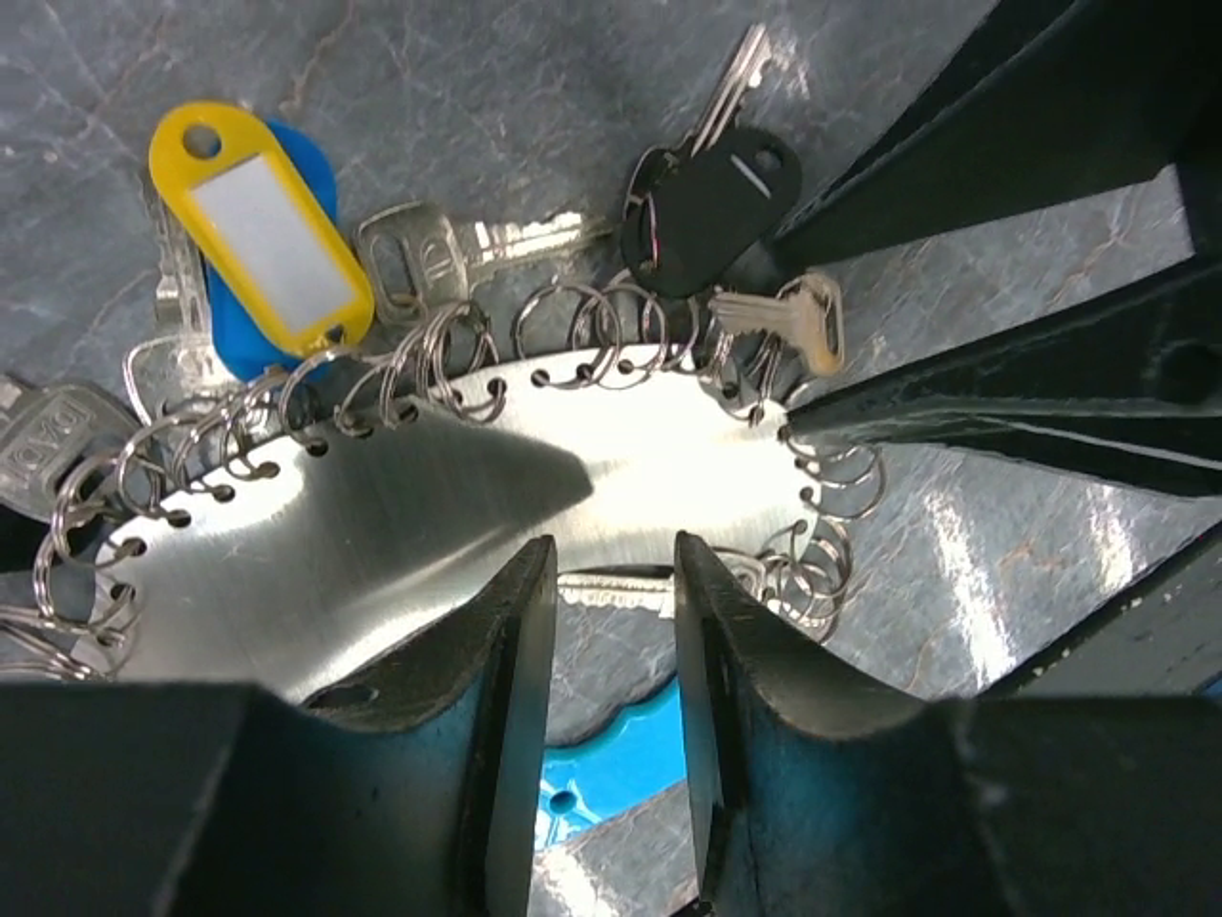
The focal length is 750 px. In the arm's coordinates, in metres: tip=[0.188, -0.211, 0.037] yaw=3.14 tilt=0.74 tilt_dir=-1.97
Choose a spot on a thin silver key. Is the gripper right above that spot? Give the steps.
Thin silver key: pixel (804, 314)
Where the gripper would land: (577, 519)
Offset right in the image ≈ 0.054 m
Offset up in the image ≈ 0.046 m
Image right, in the arm's axes = (cos(yaw), sin(yaw)) = (cos(3.14), sin(3.14)) = (-1.000, 0.002)
Image up, in the arm's axes = (-sin(yaw), cos(yaw)) = (-0.002, -1.000)
Move = offset right · image right + offset up · image up = 0.054 · (-1.000, 0.002) + 0.046 · (-0.002, -1.000) = (-0.054, -0.046) m
New position = tip + move = (0.188, -0.211) + (-0.054, -0.046) = (0.134, -0.257) m
Length of the move = √((-0.054)² + (-0.046)²) = 0.071 m
Lined up (within 0.02 m)? 0.071 ≥ 0.02, so no
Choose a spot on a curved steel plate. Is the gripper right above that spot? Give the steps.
Curved steel plate: pixel (294, 581)
Where the gripper would land: (577, 519)
Offset right in the image ≈ -0.062 m
Offset up in the image ≈ -0.007 m
Image right, in the arm's axes = (cos(yaw), sin(yaw)) = (cos(3.14), sin(3.14)) = (-1.000, 0.002)
Image up, in the arm's axes = (-sin(yaw), cos(yaw)) = (-0.002, -1.000)
Move = offset right · image right + offset up · image up = -0.062 · (-1.000, 0.002) + (-0.007) · (-0.002, -1.000) = (0.062, 0.007) m
New position = tip + move = (0.188, -0.211) + (0.062, 0.007) = (0.250, -0.204) m
Length of the move = √(0.062² + 0.007²) = 0.062 m
Lined up (within 0.02 m)? 0.062 ≥ 0.02, so no
